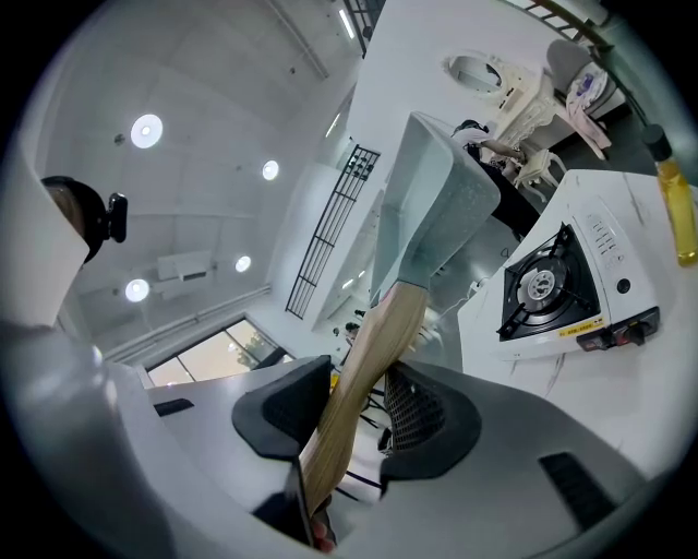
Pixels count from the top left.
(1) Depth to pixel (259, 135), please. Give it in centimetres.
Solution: Approximately 286.5 centimetres.
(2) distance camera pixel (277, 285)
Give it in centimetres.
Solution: Approximately 532.1 centimetres.
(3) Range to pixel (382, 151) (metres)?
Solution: Approximately 3.406 metres.
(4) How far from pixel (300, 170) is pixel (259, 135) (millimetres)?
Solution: Approximately 1571 millimetres.
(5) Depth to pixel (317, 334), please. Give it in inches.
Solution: Approximately 199.4 inches.
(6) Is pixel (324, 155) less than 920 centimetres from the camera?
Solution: Yes.
